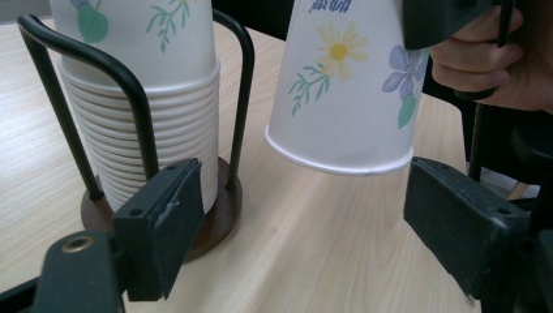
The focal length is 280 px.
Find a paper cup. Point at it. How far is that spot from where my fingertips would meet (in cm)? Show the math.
Where the fingertips would meet: at (300, 175), depth: about 11.4 cm
Paper cup: at (338, 129), depth: about 10.8 cm
Forward = object depth - fingertip depth = 10.8 - 11.4 = -0.6 cm
Right of the fingertips: about 1.4 cm
Down from the fingertips: about -1.8 cm
Straight-line distance = sqrt(forward^2 + right^2 + down^2) = sqrt((-0.6)^2 + 1.4^2 + (-1.8)^2) = 2.4 cm
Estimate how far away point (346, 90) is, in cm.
10.3
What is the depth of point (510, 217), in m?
0.061
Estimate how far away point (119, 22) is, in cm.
10.1
